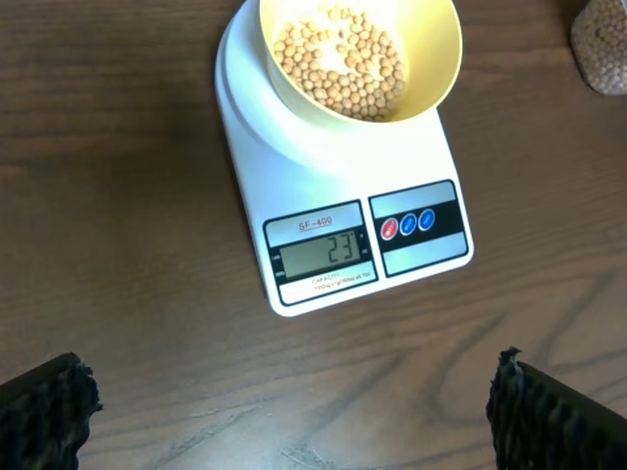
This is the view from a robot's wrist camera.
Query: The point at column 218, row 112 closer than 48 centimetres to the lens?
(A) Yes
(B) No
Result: (A)
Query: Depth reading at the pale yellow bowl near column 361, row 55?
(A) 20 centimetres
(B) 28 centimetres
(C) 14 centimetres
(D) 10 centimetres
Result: (B)
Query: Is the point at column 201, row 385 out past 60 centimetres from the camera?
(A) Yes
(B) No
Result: (B)
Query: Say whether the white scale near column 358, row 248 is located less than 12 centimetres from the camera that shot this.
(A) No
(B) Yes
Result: (A)
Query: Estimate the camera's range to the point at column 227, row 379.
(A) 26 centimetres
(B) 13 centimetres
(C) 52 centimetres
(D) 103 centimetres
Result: (A)
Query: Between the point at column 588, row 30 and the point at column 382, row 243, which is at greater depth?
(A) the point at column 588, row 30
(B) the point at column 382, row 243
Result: (A)
